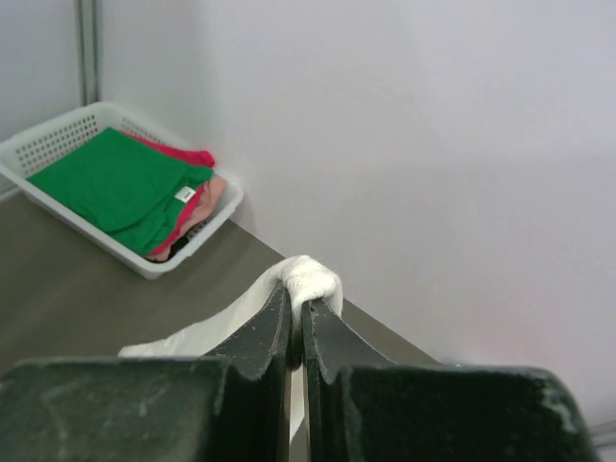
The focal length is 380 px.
Would you say point (x=35, y=191) is behind point (x=562, y=107), depth-wise, from the camera's view? Answer: yes
how far is it the basket at (x=57, y=135) to point (x=248, y=328)
Use a full sentence. Answer "missing" if you can't see it. Answer: The actual distance between the basket at (x=57, y=135) and point (x=248, y=328) is close to 75.1 cm.
How far back from the lens is point (x=259, y=350)? Use a full sentence. Answer: The z-distance from the camera to point (x=259, y=350) is 7.9 cm.
